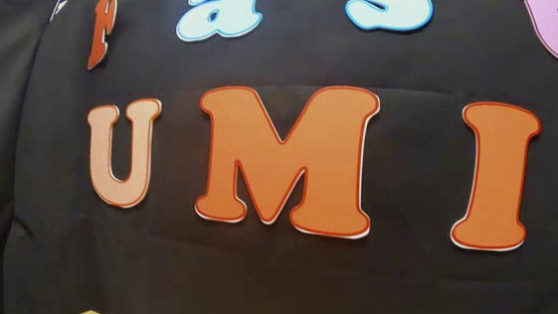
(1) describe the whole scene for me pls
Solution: Thick cutout letters are arranged on a dark, slightly wrinkled surface. The middle row has a peach U, a large orange M and an orange I, all with darker outlines. Along the top edge are partly cropped pieces in brown, light blue and pink.
(2) i need the depth for the surface at [205, 20]
Solution: The camera is 68.7 centimeters from the surface at [205, 20].
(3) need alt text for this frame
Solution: Orange and peach cutout letters on a dark, slightly creased backing, with parts of other letters along the top.
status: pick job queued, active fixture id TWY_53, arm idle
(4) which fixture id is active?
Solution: TWY_53
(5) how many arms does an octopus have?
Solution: Eight
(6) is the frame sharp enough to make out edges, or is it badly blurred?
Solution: Slightly soft, but edges are clear
